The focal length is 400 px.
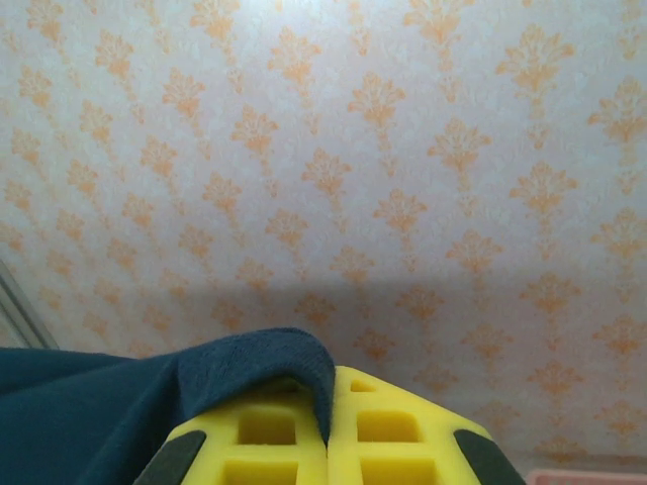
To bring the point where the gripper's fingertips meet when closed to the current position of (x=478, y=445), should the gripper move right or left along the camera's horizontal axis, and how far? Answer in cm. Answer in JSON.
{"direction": "right", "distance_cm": 2.2}

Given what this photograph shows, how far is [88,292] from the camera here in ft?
2.168

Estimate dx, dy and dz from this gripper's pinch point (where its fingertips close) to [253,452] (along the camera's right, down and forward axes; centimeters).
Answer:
(-1.1, -0.3, -3.5)

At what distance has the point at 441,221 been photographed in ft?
1.418

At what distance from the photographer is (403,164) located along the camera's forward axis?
41.6cm

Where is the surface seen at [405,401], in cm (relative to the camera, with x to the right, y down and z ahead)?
(1.4, 3.0, 7.3)

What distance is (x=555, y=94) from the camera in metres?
0.350

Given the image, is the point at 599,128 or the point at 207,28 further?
the point at 207,28

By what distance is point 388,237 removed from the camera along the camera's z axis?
0.459 m

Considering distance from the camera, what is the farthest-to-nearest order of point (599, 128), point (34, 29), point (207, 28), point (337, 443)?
point (34, 29) → point (207, 28) → point (599, 128) → point (337, 443)

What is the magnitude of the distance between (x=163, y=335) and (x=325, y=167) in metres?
0.420

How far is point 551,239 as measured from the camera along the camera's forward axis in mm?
406

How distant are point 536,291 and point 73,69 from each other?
23.78 inches

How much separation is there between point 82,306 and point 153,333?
0.468 feet

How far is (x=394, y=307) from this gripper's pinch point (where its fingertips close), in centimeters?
41.7

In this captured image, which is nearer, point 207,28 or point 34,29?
point 207,28

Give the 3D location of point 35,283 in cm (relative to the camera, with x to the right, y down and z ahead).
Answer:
(-51.5, 7.8, 69.0)

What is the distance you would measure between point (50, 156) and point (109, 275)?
0.195 m

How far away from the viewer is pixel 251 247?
0.521m

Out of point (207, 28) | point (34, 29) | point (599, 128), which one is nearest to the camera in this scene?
point (599, 128)

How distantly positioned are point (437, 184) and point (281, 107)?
0.186 metres

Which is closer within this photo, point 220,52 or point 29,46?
point 220,52

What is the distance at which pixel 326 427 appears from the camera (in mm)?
64

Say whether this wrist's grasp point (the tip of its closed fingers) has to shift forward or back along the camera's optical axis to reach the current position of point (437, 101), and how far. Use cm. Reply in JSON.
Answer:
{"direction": "forward", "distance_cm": 28.6}

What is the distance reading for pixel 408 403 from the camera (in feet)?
0.235

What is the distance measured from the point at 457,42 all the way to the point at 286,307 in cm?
37.7

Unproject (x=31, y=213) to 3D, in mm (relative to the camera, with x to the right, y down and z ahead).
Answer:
(-464, -40, 613)
